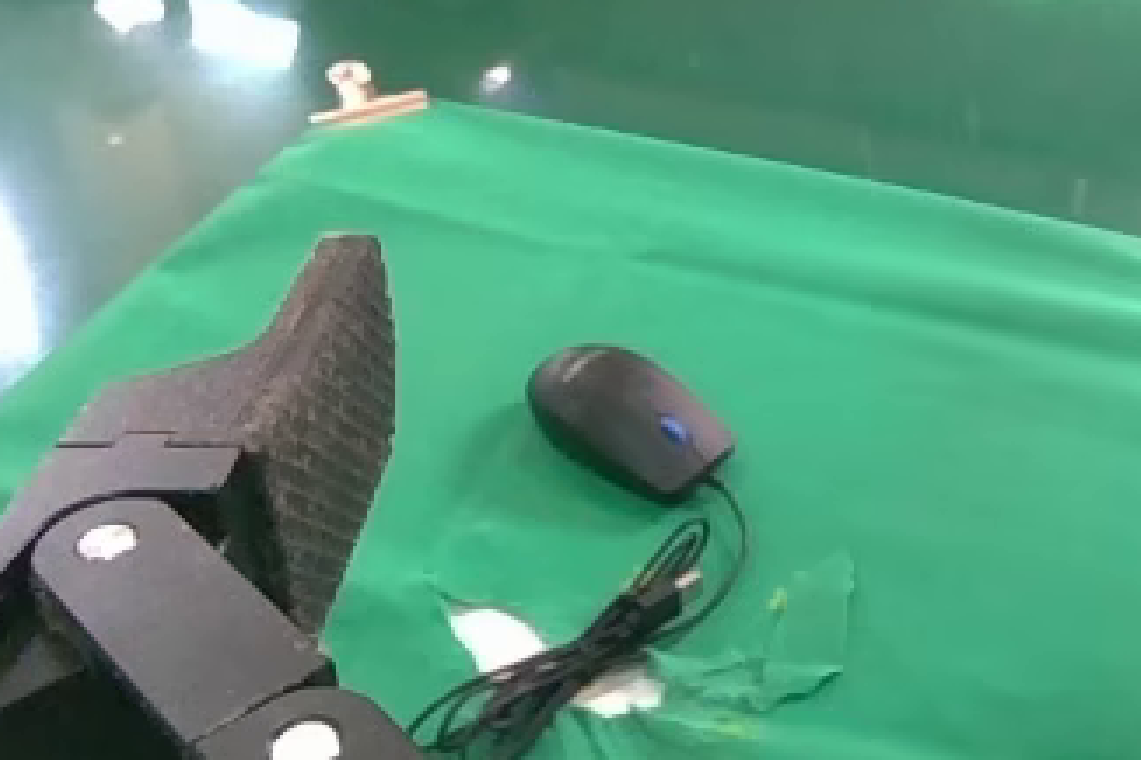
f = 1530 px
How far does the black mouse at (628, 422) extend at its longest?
93 millimeters

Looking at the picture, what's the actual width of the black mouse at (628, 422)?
55 millimeters

